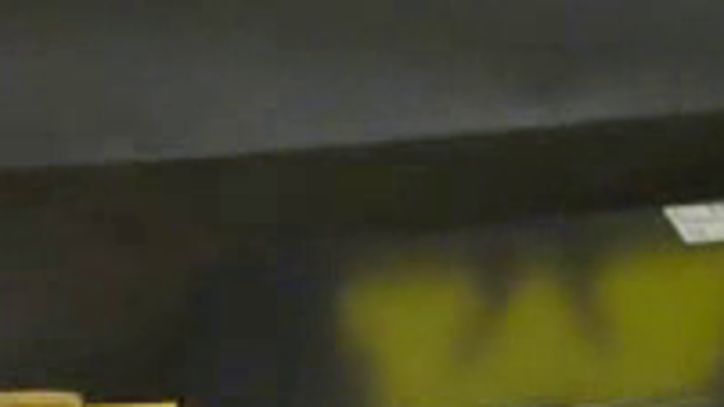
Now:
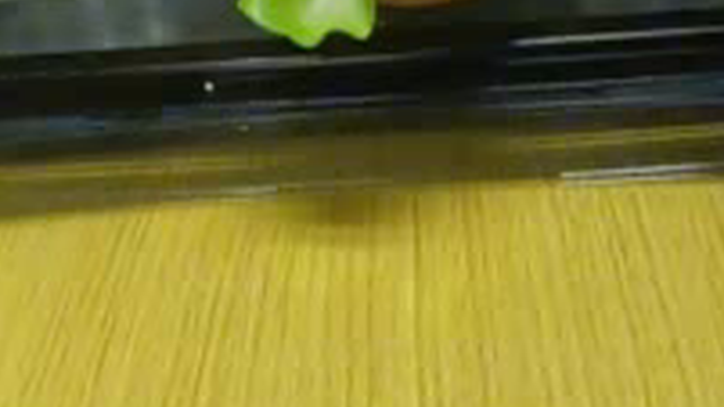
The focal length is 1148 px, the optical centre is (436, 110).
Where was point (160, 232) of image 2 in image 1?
out of view
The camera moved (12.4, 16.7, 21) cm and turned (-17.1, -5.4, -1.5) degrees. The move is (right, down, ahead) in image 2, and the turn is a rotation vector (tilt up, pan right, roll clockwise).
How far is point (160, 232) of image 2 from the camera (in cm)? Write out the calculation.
Match in image 1: out of view, so can't triangulate
Depth by eye: about 29.4 cm
